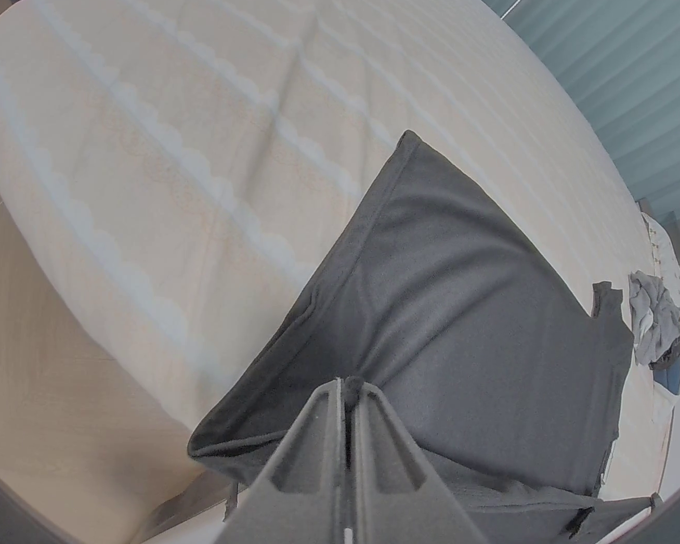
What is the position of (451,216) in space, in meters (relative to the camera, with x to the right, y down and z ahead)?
(0.100, -0.049, 0.228)

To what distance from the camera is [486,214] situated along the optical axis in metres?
0.241

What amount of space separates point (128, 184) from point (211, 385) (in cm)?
13.1

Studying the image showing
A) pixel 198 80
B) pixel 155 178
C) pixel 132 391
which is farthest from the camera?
pixel 198 80

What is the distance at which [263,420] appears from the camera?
14.0 centimetres

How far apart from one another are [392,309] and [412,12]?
1.708 ft

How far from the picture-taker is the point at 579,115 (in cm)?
73.1

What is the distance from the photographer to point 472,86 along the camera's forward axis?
13.10 inches

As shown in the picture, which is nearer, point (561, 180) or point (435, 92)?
point (435, 92)

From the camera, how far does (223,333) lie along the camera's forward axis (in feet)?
0.478

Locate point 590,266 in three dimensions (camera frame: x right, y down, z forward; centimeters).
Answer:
(43.3, -0.2, 36.0)

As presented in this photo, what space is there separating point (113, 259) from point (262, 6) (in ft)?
0.981

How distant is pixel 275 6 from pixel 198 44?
122 millimetres

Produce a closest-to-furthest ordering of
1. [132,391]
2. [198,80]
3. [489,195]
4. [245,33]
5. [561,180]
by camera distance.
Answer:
[132,391] → [198,80] → [245,33] → [489,195] → [561,180]

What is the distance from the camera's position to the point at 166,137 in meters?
0.150

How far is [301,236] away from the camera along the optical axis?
176 millimetres

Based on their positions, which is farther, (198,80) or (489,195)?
(489,195)

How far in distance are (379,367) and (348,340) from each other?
1.12 inches

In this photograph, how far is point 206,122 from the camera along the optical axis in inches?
6.40

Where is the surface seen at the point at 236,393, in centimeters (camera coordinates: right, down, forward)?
(-5.8, 6.8, 13.9)

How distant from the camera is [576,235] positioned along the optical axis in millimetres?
357

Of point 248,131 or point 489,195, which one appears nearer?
point 248,131

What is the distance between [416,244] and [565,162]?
20.08 inches
